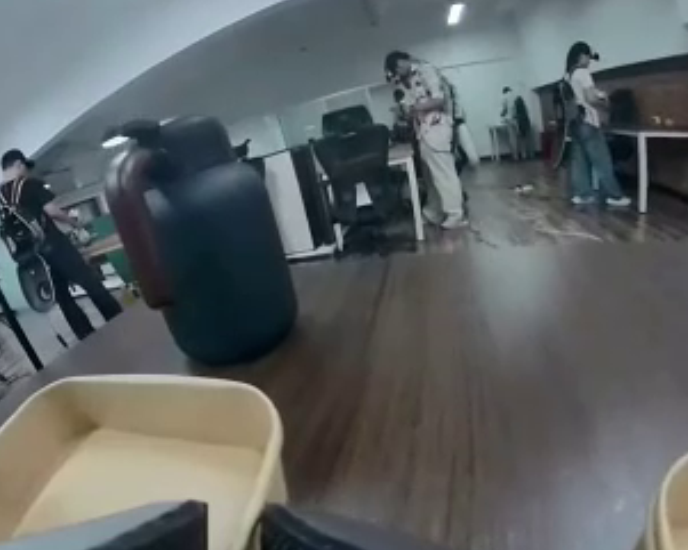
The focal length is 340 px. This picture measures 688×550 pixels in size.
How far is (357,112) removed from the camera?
7.594 ft

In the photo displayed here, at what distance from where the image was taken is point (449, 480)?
0.161m

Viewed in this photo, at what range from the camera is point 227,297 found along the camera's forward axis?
26.9cm

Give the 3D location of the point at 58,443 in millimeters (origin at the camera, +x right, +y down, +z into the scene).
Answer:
(-148, 88, 127)

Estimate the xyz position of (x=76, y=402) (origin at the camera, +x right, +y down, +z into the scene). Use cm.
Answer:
(-14.0, 6.5, 13.8)

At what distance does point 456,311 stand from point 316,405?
0.531ft

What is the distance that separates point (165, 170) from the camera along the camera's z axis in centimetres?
23.9

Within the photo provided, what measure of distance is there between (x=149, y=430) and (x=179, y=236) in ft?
0.498

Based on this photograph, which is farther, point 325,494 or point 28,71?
point 28,71

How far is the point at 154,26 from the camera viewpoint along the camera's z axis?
2.565 m

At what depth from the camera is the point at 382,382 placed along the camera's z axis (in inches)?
9.63

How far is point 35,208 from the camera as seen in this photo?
6.139 ft

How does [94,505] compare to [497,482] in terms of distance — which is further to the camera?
[497,482]

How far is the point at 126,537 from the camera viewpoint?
55mm

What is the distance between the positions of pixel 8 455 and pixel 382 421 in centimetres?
21.6

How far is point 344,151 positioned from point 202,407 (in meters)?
2.477

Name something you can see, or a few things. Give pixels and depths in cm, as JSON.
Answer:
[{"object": "container", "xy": [108, 462], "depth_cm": 12.8}]

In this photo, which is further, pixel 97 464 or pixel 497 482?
pixel 497 482
